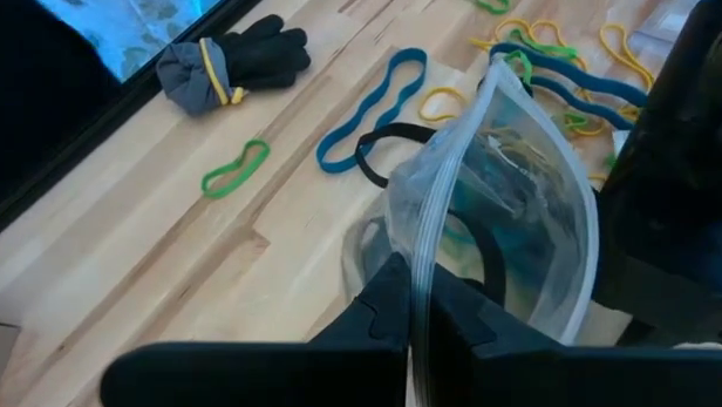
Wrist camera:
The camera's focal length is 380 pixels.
Operator: Not the pixel distance, the real one: how far is the point at (336,242) from the point at (229,61)? (in m)
Robot: 0.213 m
Operator: Estimate, in the real 3D scene, the distance from the point at (88,175) to the point at (470,53). (in m)
Robot: 0.408 m
Operator: How far into the scene is the point at (486,311), counting from the camera? (in m)
Robot: 0.070 m
